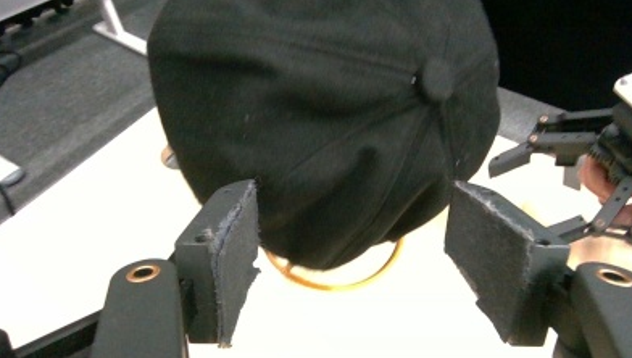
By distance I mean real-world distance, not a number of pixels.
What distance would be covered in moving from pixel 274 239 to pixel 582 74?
133.9cm

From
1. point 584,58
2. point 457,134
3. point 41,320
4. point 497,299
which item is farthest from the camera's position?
point 584,58

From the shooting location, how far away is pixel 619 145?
0.898ft

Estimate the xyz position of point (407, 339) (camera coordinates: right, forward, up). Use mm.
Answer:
(83, 316, -147)

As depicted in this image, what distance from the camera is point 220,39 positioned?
0.16 m

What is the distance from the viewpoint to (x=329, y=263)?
206 millimetres

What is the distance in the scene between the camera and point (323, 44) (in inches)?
6.34

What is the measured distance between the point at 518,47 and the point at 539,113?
0.811ft

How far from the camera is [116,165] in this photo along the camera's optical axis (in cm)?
41.7

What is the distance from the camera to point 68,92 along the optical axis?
141.4 centimetres

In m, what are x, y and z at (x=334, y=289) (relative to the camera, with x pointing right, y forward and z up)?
(0.018, 0.339, -0.108)

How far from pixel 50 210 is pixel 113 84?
4.196 feet

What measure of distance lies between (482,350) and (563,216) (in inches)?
7.83

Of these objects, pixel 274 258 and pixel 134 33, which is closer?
pixel 274 258

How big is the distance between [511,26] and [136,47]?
1.50 m

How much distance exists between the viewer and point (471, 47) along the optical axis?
0.18 m

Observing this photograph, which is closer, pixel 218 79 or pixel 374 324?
pixel 218 79

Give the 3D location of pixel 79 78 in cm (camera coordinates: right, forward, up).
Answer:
(-98.1, 146.8, 41.9)

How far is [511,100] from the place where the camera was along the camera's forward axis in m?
1.29

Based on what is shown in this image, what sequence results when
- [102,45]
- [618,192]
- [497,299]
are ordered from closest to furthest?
[497,299] → [618,192] → [102,45]

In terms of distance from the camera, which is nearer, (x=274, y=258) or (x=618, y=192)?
(x=618, y=192)

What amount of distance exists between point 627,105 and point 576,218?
9.5 centimetres

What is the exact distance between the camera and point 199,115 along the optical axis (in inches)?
6.59
